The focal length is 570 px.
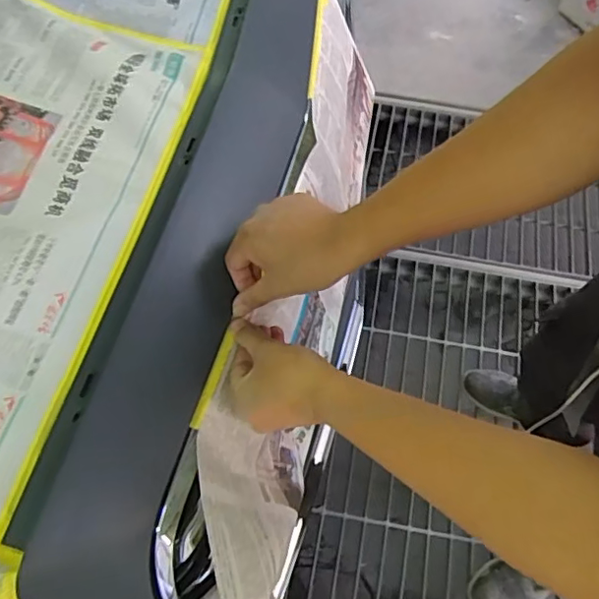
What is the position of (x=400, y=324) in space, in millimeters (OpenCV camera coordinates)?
(269, 65, 1498)

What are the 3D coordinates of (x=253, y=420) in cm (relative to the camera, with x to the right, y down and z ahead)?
(-3.8, 10.1, 47.6)

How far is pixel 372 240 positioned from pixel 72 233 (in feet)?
0.873

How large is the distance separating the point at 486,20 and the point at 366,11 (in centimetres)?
40.0

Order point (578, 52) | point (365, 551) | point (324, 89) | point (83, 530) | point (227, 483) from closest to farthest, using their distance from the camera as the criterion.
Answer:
point (578, 52)
point (83, 530)
point (227, 483)
point (324, 89)
point (365, 551)

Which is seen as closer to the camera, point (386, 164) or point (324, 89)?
point (324, 89)

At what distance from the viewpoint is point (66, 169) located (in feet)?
1.792

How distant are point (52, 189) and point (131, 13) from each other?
0.858 feet

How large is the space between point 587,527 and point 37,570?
37.3 cm

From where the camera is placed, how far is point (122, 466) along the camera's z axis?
460mm

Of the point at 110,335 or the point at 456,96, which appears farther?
the point at 456,96

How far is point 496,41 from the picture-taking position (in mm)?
1852

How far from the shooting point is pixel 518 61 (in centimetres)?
182.4

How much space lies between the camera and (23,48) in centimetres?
59.7

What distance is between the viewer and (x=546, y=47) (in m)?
1.906

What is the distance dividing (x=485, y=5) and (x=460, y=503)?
2.030 m

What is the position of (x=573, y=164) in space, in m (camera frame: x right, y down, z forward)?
(0.183, -0.090, 0.375)

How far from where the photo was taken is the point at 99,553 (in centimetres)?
44.3

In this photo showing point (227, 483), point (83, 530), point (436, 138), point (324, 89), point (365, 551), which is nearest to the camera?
point (83, 530)

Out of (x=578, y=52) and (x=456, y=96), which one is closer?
(x=578, y=52)

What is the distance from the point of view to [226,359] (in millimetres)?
516

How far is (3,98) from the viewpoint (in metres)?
0.564

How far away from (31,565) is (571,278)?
1.349m
